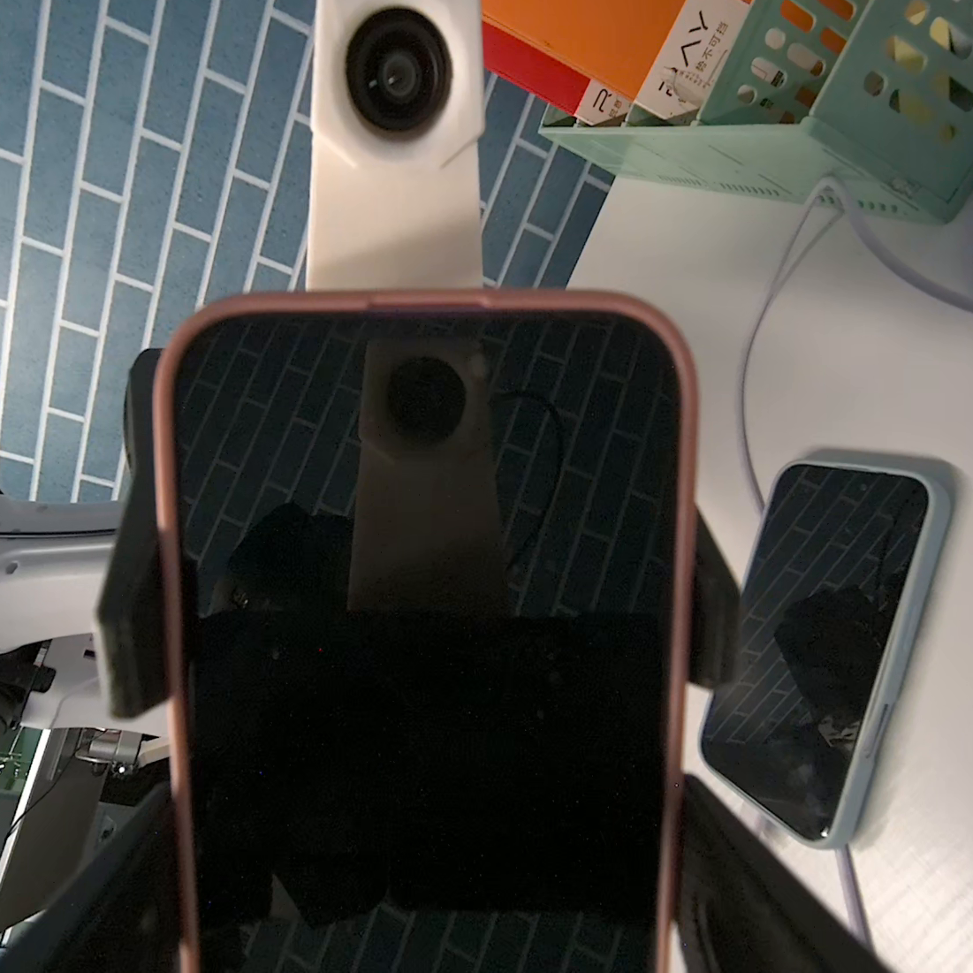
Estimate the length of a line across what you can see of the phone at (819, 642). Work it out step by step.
Physical size ≈ 15.0 cm
Endpoints: (769, 815), (874, 459)
Size in pixels = √((874 - 769)² + (815 - 459)²) = 371 px
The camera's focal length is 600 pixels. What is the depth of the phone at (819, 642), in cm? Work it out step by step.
Depth = focal length · physical size / size in pixels = 600 · 15.0 / 371 = 24.3 cm
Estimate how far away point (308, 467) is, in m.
0.081
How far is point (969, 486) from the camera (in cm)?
23.0
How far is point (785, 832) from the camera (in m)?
0.249
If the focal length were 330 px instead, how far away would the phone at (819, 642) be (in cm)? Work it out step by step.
Depth = focal length · physical size / size in pixels = 330 · 15.0 / 371 = 13.3 cm
